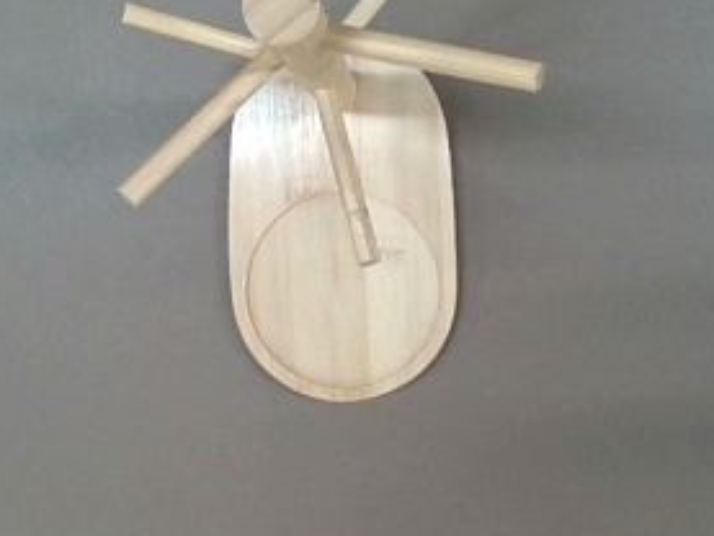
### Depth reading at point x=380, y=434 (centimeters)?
62.4

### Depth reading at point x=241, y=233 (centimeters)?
60.7

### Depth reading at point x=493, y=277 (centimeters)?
61.4

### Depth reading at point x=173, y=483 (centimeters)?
63.1

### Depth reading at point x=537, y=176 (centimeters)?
60.9

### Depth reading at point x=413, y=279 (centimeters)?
60.6

